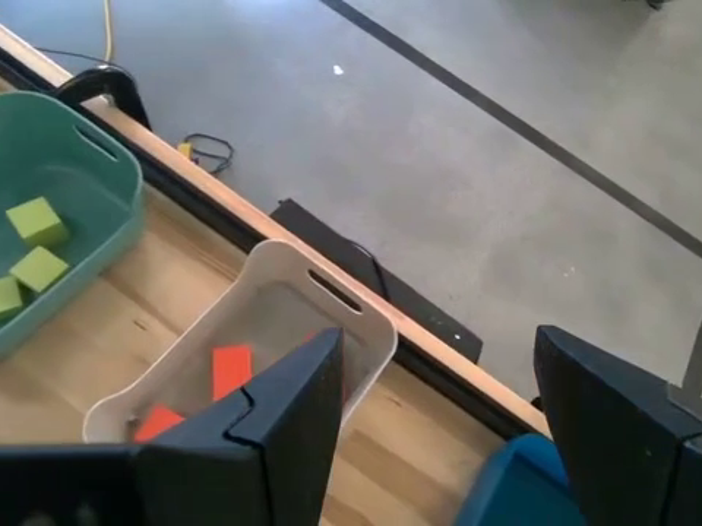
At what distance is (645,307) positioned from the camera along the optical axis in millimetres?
1540

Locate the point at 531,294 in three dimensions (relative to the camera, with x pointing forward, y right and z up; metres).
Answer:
(1.493, 0.591, -0.103)

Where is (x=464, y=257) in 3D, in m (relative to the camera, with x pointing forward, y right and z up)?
(1.516, 0.372, 0.017)

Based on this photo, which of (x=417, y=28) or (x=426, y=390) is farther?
(x=417, y=28)

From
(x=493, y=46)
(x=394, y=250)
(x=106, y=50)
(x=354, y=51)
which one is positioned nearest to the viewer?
(x=394, y=250)

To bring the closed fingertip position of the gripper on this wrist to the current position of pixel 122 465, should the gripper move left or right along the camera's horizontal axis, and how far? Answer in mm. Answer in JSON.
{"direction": "left", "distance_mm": 40}

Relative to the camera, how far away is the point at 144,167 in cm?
48.3

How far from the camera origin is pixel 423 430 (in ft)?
1.393

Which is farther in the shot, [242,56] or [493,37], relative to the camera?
[493,37]

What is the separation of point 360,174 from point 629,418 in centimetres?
156.4

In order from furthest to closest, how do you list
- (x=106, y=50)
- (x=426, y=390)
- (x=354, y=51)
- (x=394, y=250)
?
(x=354, y=51), (x=106, y=50), (x=394, y=250), (x=426, y=390)

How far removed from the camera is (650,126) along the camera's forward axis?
1.952m

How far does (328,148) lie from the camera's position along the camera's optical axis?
1.624 m

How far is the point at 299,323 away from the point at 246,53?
1.569m

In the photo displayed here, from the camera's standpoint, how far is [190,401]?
1.337 feet

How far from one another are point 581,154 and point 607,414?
2.004 meters

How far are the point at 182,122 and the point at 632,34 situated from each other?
2162 mm

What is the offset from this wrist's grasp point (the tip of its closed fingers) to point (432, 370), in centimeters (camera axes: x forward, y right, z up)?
(32.7, 5.4, -8.1)

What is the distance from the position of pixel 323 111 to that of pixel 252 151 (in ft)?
1.006

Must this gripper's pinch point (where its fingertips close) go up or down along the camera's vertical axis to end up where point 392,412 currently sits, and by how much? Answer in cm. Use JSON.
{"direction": "down", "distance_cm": 11.7}

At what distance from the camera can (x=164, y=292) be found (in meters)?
0.451

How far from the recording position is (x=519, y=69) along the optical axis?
196.2 cm

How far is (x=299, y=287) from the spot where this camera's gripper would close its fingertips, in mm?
341

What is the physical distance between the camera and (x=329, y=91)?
1736mm

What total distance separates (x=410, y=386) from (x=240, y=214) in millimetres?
232

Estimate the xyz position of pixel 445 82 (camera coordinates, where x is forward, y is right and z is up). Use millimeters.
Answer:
(1856, 379, 720)

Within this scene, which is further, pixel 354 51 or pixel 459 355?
pixel 354 51
